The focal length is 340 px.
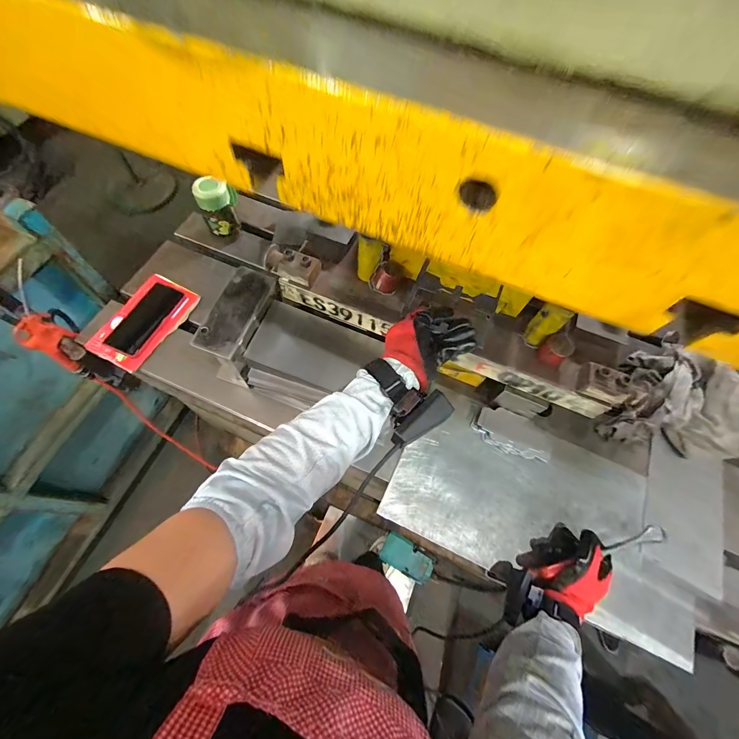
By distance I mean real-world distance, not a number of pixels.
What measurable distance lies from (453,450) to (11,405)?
110.3cm

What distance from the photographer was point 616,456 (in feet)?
2.114

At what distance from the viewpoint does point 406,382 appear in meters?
0.377

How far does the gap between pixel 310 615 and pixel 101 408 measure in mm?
1108

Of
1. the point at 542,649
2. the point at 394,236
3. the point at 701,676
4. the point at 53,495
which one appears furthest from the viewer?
the point at 701,676

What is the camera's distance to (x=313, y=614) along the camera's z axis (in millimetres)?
422

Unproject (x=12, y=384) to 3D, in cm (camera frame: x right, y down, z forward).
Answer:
(-88.5, 3.6, 84.8)

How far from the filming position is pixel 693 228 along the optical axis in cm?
16.4

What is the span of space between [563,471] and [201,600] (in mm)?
586

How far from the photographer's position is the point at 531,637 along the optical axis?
1.370 ft

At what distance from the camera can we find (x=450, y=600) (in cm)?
130.3

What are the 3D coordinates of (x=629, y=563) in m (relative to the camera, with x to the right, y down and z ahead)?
(0.427, 0.318, 0.562)

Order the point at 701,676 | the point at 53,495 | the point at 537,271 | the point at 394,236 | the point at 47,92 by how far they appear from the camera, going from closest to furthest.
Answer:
the point at 537,271 < the point at 394,236 < the point at 47,92 < the point at 53,495 < the point at 701,676

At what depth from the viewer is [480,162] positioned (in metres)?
0.179

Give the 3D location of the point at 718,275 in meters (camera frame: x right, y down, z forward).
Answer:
(0.180, -0.049, 0.177)

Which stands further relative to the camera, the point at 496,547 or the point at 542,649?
the point at 496,547

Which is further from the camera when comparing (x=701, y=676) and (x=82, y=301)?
(x=701, y=676)

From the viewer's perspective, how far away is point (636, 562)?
560mm

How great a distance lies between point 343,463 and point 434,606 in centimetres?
122.1

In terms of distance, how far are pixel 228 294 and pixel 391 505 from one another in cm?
44.2

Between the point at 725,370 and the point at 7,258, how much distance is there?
56.98 inches

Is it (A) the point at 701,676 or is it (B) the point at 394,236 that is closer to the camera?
(B) the point at 394,236

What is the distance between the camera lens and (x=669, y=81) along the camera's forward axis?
0.584 ft
